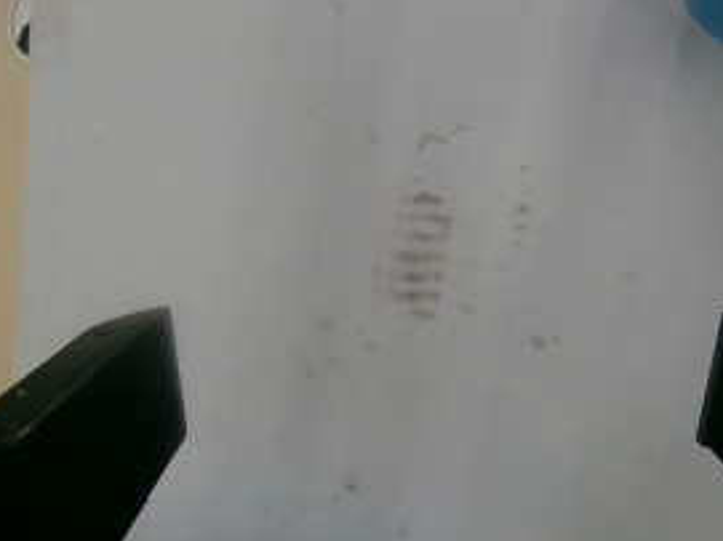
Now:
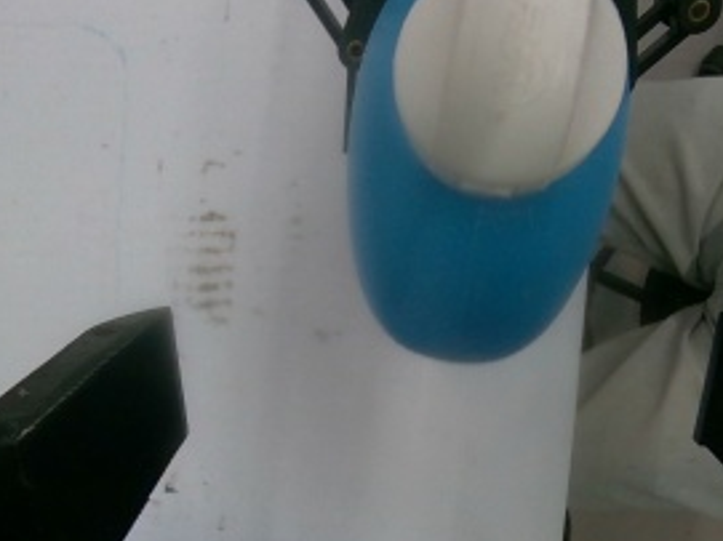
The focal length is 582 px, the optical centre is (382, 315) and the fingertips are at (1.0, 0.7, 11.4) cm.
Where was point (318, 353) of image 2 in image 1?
[533, 358]
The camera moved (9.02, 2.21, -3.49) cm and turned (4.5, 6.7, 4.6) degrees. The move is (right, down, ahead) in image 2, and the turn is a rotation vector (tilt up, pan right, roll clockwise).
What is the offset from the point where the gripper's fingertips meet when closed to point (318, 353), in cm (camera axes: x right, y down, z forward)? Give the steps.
Match in image 1: (533, 358)
Lens distortion: small
With the camera's turn undone = (533, 358) rotated by (-4.5, -6.7, -4.6) degrees = (468, 393)
Disparity in x = 468 - 318 = 150 px
Pixels from centre = 468 - 382 = 86 px
Depth = (focal length * move right - pixels from centre * move ahead) / disparity = (582 * 9.02 - 86 * (-3.49)) / 150 = (5249.64 - (-300.14)) / 150 = 5549.78 / 150 = 37.0 cm
Right of the camera = (x - centre x) * depth / focal length = (318 - 382) * 37.0 / 582 = -4.1 cm
Down from the camera = (y - centre y) * depth / focal length = (353 - 315) * 37.0 / 582 = 2.4 cm
Offset = (right, down, depth) - fingertips = (-4.1, 2.4, 37.0) - (1.0, 0.7, 11.4) = (-5.1, 1.7, 25.6) cm
Between the fingers? no
